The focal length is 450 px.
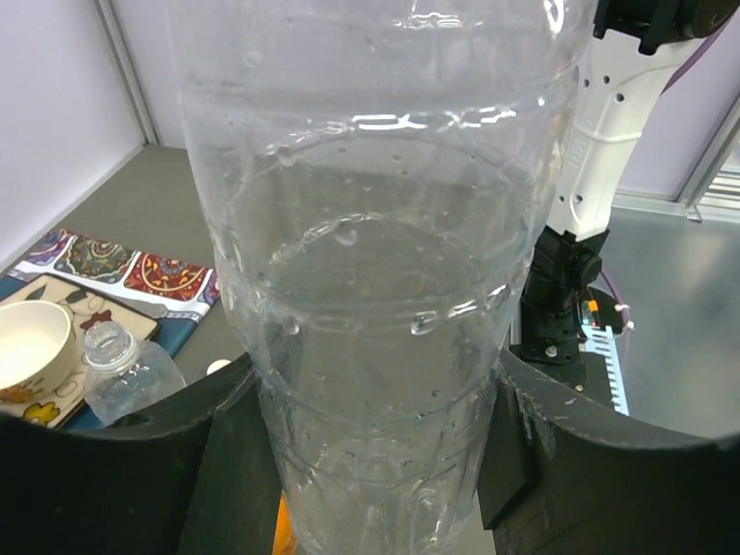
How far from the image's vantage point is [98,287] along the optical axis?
0.609 m

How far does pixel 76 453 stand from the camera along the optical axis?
4.5 cm

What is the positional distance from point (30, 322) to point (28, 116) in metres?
0.375

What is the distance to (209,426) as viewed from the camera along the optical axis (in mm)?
77

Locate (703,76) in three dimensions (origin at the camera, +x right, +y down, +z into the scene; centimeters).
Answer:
(47.5, -29.2, 64.8)

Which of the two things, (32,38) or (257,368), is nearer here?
(257,368)

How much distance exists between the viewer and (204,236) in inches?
27.24

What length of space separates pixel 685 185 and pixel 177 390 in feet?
2.736

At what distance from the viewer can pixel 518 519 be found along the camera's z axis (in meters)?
0.092

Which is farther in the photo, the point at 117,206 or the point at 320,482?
the point at 117,206

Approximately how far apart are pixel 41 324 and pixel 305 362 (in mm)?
520

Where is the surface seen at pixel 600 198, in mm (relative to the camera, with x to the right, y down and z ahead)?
(223, -80, 447)

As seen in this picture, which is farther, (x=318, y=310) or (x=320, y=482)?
(x=320, y=482)

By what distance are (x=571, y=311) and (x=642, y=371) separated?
106 mm

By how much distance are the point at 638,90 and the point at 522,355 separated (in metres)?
0.304

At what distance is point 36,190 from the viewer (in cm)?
70.4

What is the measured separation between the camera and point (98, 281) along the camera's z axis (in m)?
0.615

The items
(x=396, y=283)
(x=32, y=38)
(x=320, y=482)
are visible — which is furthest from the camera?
(x=32, y=38)

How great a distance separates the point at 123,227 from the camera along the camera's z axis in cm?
70.7

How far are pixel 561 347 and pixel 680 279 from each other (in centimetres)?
25.6

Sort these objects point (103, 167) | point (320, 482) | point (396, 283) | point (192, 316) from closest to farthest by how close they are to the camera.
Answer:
1. point (396, 283)
2. point (320, 482)
3. point (192, 316)
4. point (103, 167)

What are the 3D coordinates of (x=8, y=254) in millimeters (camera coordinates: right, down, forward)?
(-547, -35, 665)

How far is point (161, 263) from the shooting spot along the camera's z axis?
2.085ft
